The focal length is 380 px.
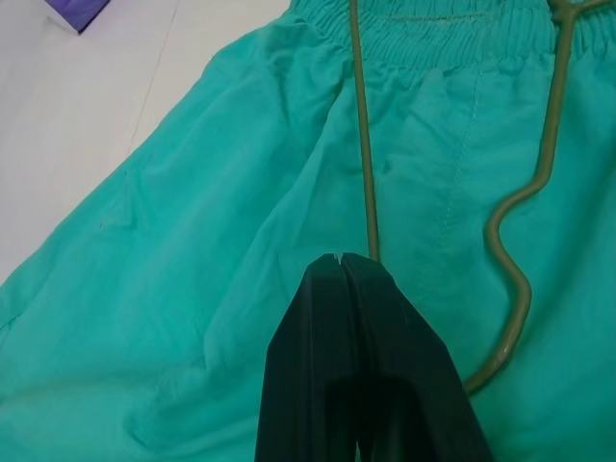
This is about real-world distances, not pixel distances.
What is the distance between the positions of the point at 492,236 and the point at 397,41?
0.365ft

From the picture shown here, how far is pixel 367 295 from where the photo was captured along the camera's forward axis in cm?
7.2

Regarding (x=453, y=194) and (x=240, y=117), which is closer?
(x=453, y=194)

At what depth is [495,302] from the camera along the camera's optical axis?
0.374 ft

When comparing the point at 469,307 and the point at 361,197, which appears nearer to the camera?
the point at 469,307

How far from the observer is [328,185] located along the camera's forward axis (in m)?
0.155

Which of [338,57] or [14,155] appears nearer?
[338,57]

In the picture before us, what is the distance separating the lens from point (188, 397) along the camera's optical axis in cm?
12.2

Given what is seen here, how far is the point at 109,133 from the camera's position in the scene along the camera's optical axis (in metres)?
0.284

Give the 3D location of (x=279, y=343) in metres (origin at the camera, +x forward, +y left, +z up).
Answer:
(0.068, 0.005, -0.020)

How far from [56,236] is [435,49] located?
0.249 m

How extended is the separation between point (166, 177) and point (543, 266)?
0.177 meters

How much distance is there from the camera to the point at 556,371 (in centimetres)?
9.8

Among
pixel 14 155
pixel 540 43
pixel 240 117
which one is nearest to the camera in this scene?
pixel 540 43

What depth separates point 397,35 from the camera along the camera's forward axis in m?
0.181

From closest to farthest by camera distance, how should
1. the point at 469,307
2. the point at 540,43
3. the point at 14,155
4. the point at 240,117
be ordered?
the point at 469,307 → the point at 540,43 → the point at 240,117 → the point at 14,155

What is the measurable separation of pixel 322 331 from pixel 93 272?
0.190 meters

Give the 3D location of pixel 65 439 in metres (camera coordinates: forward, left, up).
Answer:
(0.144, 0.094, -0.080)

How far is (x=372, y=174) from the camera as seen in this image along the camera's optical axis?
15.3cm

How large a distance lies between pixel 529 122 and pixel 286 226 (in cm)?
9.7

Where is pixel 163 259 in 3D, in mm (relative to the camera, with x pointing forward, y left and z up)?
(180, 69, -13)

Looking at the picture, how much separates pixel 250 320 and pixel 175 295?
6.0cm

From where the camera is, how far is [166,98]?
0.888 feet
